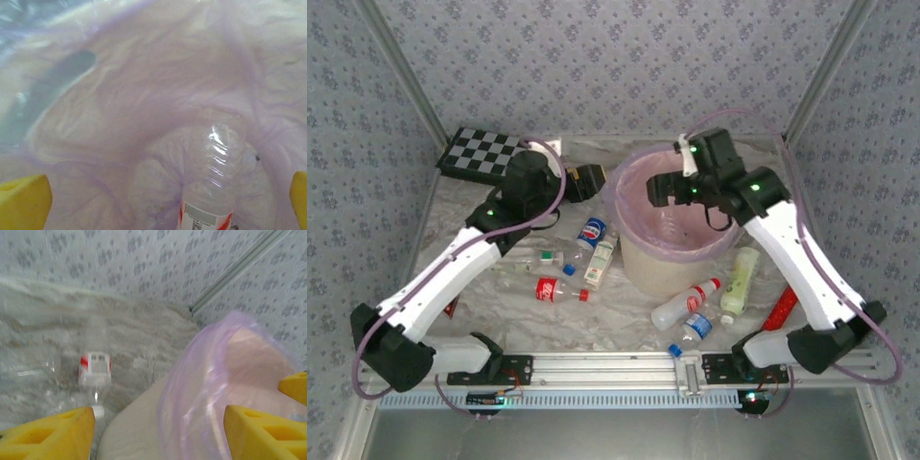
Give me the side offset to the red-and-white label located at (200, 223), measured from the fingertips. Answer in m. Use a full sentence.
I need to move sideways to line up with the red-and-white label located at (200, 223), and the move is 0.037 metres to the right.
Is the red-and-white label located at (200, 223) beyond where the jaws end up after a 0.08 metres advance along their pointing direction?
yes
What vertical correction in the tool frame aligns the tool tip with the red-and-white label located at (200, 223) in m? Use a full sentence.
To line the gripper up with the red-and-white label located at (200, 223) in its own frame, it must move 0.187 metres down.
